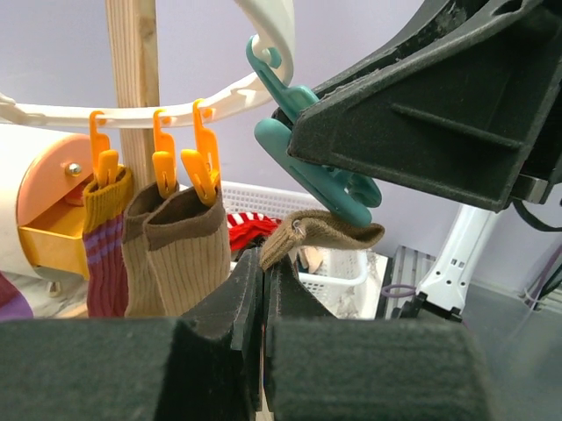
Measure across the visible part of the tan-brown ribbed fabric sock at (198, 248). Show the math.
Real size: about 4.5 cm
Opposite edges: (148, 257), (228, 244)
Apparent size = sqrt((228 - 148)^2 + (257 - 244)^2) = 81 px
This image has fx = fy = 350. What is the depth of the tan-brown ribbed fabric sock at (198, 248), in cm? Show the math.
Depth = focal length * real size / apparent size = 350 * 4.5 / 81 = 19.4 cm
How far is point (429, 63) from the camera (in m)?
0.107
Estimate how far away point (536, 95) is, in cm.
11.3
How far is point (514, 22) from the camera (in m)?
0.105
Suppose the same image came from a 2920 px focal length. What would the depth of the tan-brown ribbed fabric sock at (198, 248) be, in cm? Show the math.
Depth = focal length * real size / apparent size = 2920 * 4.5 / 81 = 162.2 cm
